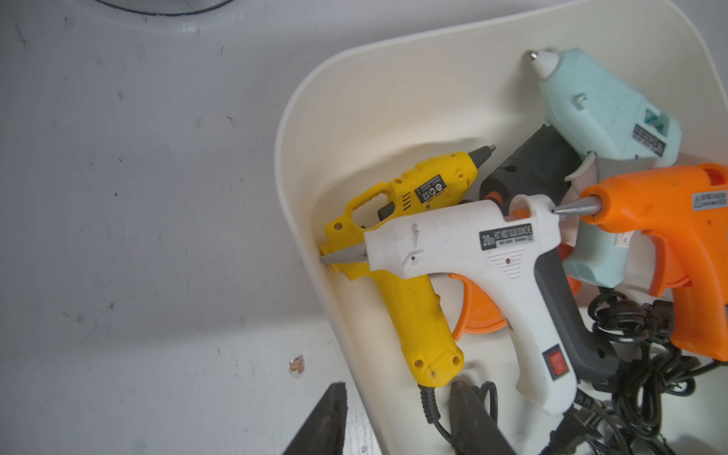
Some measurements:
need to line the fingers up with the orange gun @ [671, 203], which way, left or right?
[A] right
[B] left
[A]
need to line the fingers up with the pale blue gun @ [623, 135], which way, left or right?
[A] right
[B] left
[A]
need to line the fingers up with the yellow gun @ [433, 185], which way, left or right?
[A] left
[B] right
[B]
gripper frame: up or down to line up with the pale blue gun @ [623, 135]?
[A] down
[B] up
[B]
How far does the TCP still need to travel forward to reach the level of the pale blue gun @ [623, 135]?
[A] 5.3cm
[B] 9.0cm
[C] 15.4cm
[B]
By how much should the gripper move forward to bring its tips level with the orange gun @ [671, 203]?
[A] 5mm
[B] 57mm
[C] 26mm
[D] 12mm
[B]
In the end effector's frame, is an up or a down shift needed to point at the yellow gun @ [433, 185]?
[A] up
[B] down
[A]
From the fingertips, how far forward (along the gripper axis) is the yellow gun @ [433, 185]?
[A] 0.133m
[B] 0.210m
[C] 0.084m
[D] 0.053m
[C]
